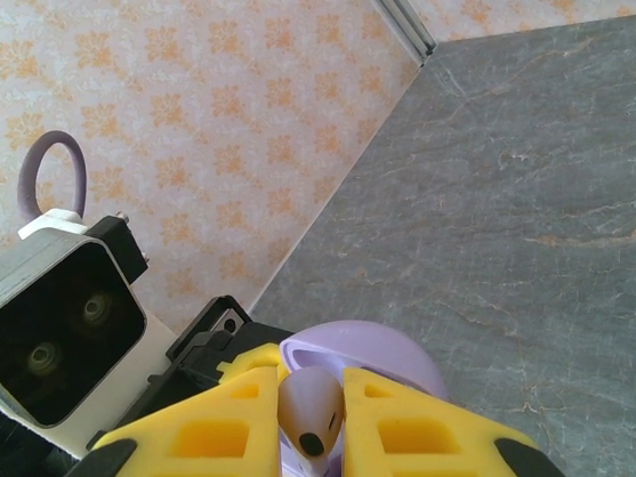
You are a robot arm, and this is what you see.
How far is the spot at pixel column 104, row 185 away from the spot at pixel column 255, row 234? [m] 0.261
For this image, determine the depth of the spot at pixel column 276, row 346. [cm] 14.9
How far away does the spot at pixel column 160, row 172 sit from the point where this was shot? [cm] 69.2
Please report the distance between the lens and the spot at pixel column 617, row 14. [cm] 54.6
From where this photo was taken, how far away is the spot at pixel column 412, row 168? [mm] 652
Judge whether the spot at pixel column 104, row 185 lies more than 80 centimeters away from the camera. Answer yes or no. No.
